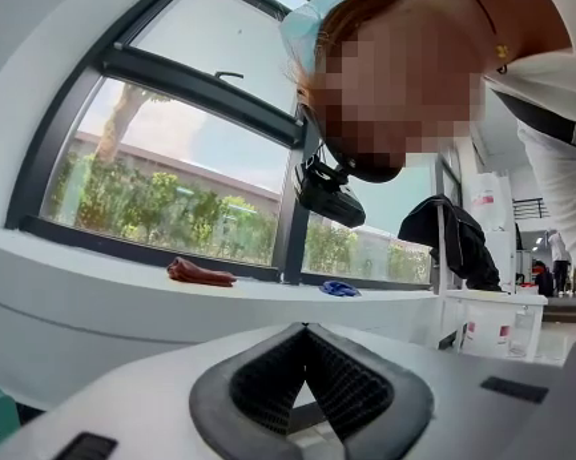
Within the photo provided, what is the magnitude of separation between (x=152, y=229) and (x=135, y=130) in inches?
14.24

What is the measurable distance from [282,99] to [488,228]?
5.396 feet

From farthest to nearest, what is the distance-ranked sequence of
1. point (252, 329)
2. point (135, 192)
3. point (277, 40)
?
point (277, 40)
point (135, 192)
point (252, 329)

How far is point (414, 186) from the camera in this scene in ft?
5.072

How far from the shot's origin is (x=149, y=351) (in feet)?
0.954

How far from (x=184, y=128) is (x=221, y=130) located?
147mm

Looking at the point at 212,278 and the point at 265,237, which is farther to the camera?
the point at 265,237

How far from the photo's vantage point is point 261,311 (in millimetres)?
405

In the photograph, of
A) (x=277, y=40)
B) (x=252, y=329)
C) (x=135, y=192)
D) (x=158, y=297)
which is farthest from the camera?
(x=277, y=40)

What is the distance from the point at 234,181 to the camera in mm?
772

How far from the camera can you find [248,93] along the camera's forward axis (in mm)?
727

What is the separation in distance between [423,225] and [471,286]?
15.42 inches

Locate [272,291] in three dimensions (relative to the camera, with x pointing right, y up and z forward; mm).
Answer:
(-44, -166, 528)

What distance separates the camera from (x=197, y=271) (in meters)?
0.458

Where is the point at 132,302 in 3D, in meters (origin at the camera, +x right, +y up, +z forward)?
(-0.261, -0.121, 0.284)

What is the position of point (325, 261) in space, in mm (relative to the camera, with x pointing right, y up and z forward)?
(181, -154, 964)

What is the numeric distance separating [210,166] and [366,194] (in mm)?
889

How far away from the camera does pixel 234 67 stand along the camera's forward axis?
2.404 ft

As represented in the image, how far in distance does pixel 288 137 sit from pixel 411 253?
1.292 m

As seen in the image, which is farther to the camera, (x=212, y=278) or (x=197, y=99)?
(x=197, y=99)

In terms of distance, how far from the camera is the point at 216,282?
1.562ft

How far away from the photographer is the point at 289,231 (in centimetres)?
75.1
